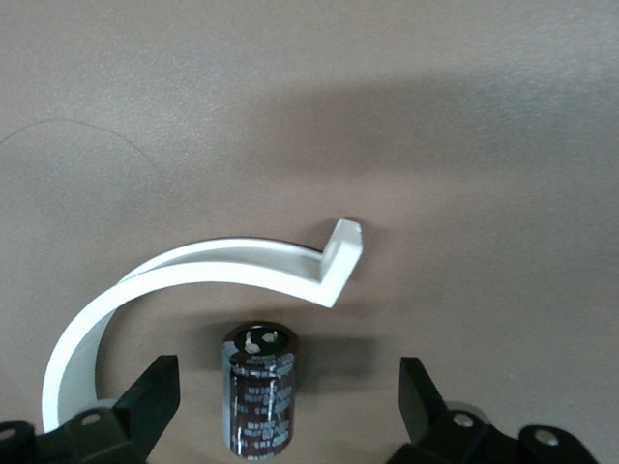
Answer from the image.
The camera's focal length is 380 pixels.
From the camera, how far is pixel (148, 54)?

13.2 cm

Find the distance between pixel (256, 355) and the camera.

13.9 cm

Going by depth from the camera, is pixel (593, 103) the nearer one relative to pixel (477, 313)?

yes

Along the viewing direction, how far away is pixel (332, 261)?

12.6 cm

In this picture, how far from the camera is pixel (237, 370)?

13.7 cm

